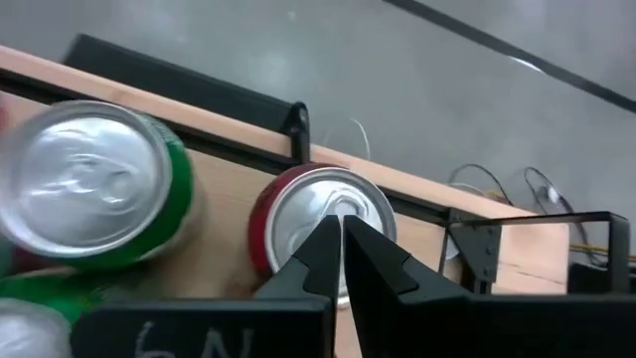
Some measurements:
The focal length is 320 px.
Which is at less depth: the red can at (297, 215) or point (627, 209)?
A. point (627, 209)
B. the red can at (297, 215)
B.

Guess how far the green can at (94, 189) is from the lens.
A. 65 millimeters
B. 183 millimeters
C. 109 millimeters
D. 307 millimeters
C.

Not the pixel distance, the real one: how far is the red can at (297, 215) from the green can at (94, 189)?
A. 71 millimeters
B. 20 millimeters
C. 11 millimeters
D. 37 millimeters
A.

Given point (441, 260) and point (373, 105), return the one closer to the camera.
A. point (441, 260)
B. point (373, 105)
A.

